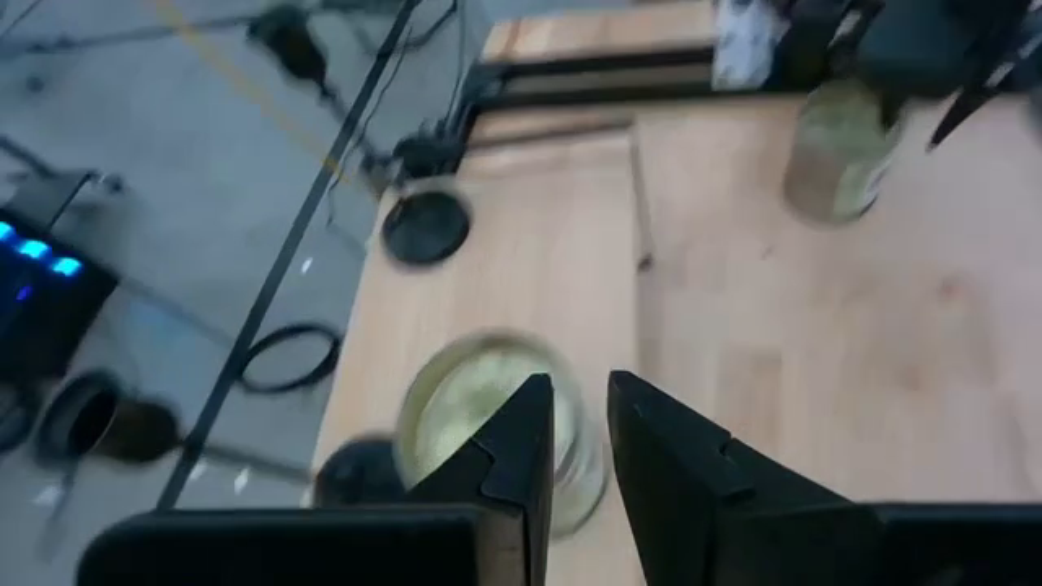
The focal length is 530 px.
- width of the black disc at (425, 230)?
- 6.2 cm
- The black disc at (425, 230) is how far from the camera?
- 37.0 cm
